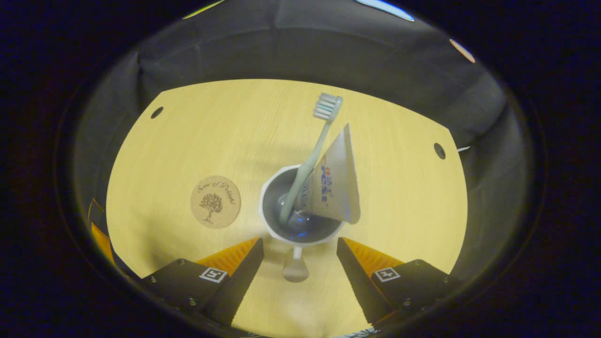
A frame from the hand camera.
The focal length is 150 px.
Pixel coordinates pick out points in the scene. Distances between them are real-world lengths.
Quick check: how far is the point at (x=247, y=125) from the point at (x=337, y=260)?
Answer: About 11.8in.
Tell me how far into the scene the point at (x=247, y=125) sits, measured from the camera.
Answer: Roughly 10.0in.
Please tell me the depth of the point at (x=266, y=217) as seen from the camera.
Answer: Approximately 4.6in.
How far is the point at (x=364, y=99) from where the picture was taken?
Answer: About 12.1in.
